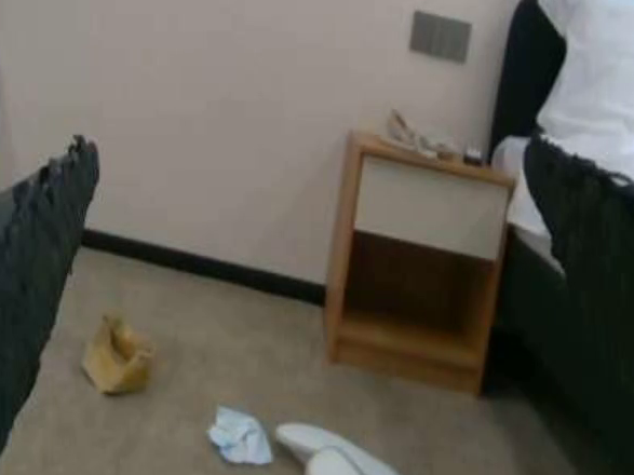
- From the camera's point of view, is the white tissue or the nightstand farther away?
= nightstand
